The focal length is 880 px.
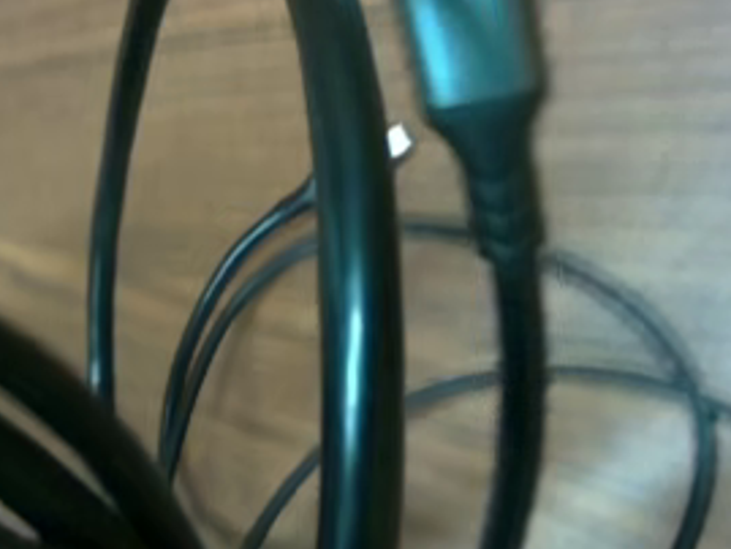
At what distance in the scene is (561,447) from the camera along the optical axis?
0.230 metres

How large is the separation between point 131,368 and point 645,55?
0.184 meters

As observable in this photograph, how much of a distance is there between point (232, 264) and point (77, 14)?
0.125m

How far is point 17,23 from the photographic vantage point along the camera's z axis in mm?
345

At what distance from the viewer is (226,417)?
0.275 meters

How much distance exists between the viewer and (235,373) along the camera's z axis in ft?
0.904

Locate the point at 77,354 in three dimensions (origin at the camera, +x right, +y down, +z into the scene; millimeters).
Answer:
(-103, 28, 305)

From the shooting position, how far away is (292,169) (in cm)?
27.8

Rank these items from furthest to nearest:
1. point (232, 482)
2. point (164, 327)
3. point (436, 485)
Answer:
1. point (164, 327)
2. point (232, 482)
3. point (436, 485)

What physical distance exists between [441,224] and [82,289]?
13.4 centimetres

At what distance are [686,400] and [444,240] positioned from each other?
0.076m

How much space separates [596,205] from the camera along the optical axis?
0.776ft

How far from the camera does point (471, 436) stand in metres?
0.240

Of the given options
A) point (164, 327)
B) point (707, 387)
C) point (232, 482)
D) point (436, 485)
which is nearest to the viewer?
point (707, 387)

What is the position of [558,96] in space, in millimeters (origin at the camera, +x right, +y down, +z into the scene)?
(51, -47, 246)

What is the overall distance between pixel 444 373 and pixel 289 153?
87 millimetres

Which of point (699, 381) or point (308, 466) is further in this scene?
point (308, 466)

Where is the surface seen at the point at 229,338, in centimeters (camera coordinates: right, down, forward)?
(-4.4, 2.1, 27.9)

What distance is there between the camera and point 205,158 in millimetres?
294

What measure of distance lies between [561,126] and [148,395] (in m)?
0.155

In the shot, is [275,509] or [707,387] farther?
[275,509]

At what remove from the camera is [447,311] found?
249 millimetres

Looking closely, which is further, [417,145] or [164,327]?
[164,327]
